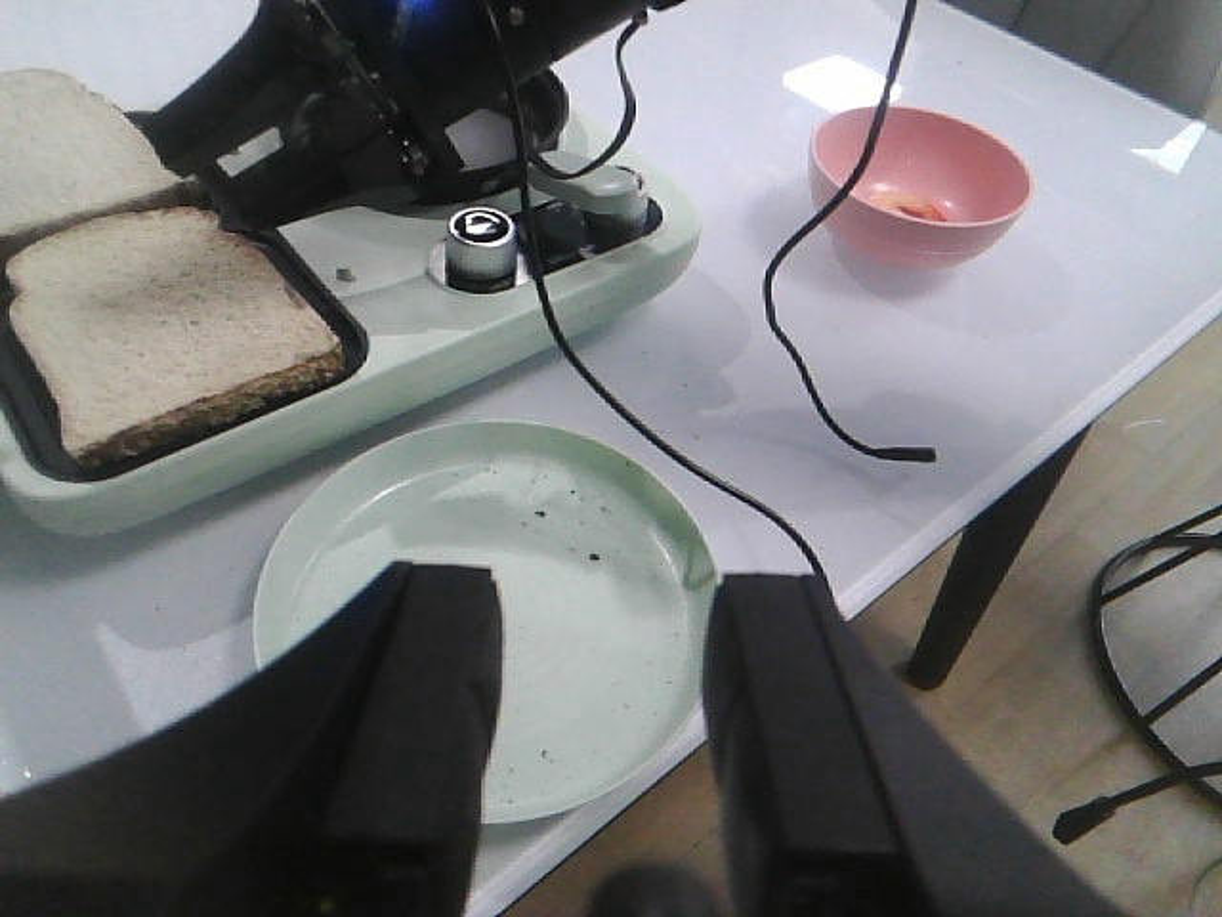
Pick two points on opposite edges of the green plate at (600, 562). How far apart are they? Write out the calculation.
Actual span ~ 18.2 cm
Edges: (328, 480), (684, 727)
Span in pixels = sqrt((684 - 328)**2 + (727 - 480)**2) = 433 px
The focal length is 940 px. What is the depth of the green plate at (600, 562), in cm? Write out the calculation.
Distance from the camera = focal length * actual span / span in pixels = 940 * 18.2 / 433 = 39.5 cm
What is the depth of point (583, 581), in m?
0.406
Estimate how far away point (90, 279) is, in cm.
39.1
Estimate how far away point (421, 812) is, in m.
0.074
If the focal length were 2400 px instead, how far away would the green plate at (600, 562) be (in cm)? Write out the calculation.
Distance from the camera = focal length * actual span / span in pixels = 2400 * 18.2 / 433 = 100.9 cm
